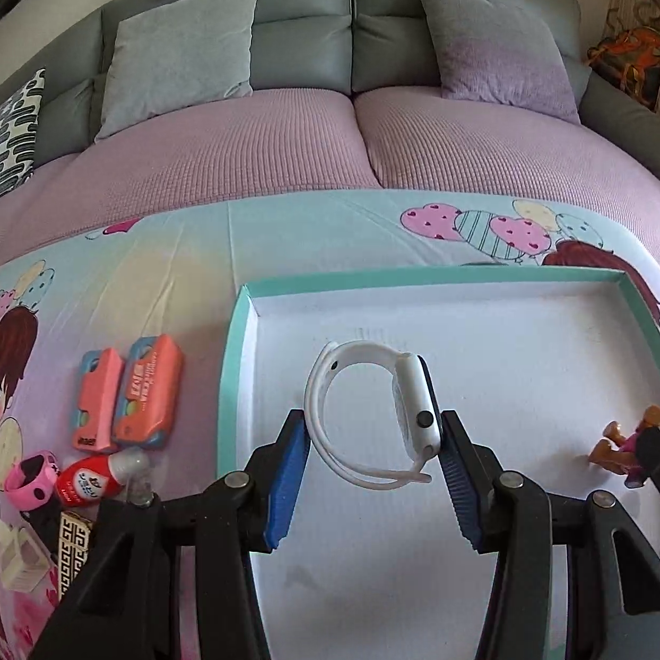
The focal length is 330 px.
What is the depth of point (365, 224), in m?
0.26
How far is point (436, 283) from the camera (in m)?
0.20
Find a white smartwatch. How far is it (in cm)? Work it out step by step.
Position in the image: (411, 381)
Endpoints: (304, 419), (437, 411)
Span in the image = √((437 − 304)² + (419 − 411)²) = 133 px
Actual span ≈ 4.6 cm
Distance from the camera = focal length × actual span ÷ span in the image = 330 × 4.6 ÷ 133 = 11.4 cm
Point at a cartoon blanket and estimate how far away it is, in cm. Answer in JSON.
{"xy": [172, 273], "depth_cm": 22.3}
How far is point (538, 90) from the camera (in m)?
0.54
